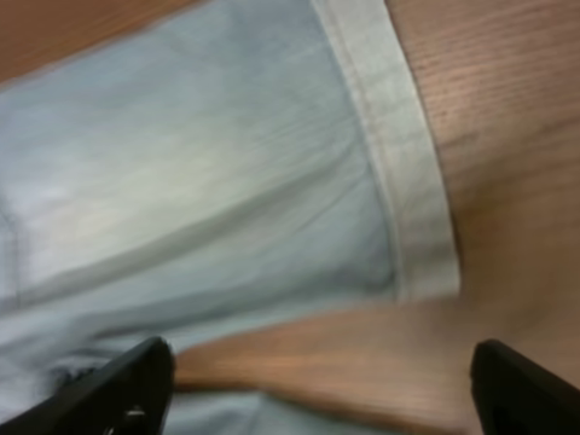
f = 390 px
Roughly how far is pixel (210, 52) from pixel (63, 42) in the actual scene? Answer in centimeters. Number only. 12.3
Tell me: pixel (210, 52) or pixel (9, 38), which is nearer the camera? pixel (210, 52)
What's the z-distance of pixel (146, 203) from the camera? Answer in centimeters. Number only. 28.9
